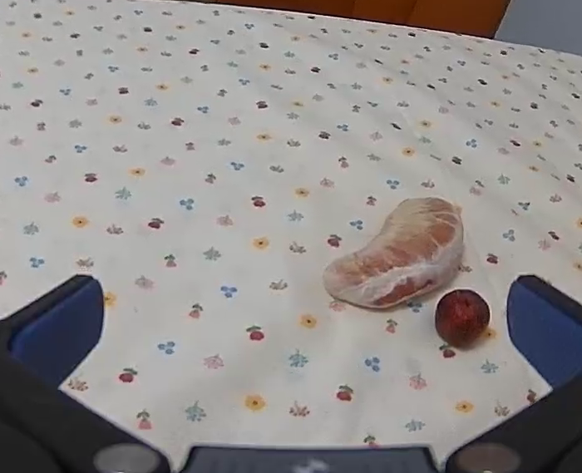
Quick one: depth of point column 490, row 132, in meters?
0.413 m
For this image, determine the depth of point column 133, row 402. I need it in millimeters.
232 mm
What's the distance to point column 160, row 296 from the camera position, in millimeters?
273 mm
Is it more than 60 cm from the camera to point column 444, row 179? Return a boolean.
false
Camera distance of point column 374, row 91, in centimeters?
42.8 cm
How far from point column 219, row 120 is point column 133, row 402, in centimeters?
19.5 cm
